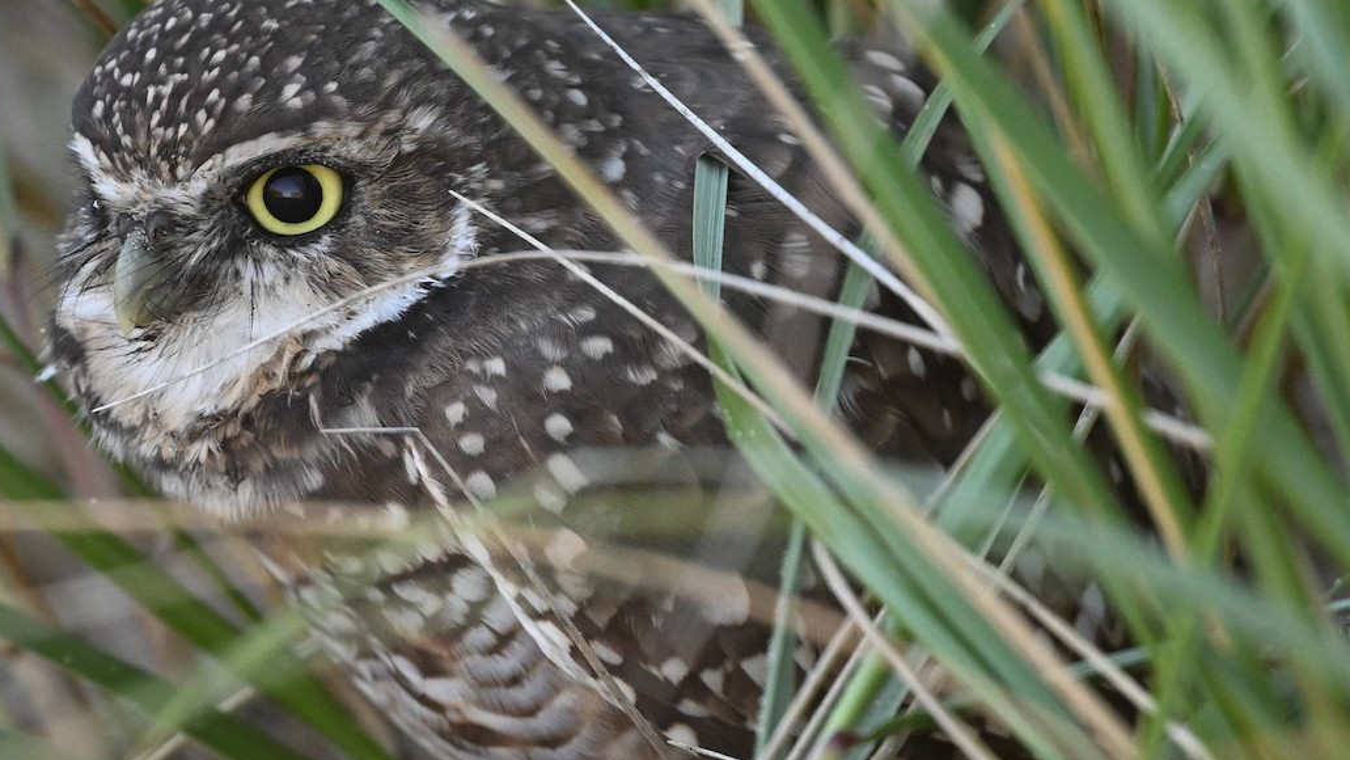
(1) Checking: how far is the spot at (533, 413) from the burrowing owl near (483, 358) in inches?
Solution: 0.4 inches
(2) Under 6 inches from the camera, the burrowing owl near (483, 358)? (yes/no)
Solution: no
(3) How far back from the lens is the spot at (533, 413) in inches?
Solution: 12.9 inches
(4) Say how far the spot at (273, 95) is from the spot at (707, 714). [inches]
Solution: 3.8 inches
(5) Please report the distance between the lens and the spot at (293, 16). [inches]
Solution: 13.0 inches
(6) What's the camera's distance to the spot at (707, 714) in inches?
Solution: 13.3 inches
